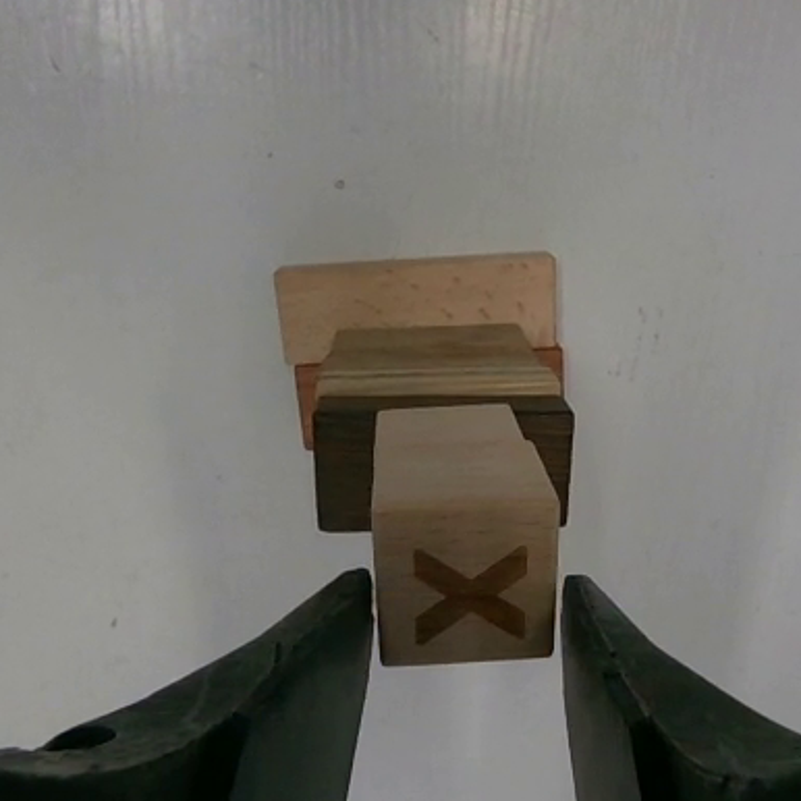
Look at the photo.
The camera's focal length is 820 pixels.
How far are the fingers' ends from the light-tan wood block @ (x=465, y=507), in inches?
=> 0.9
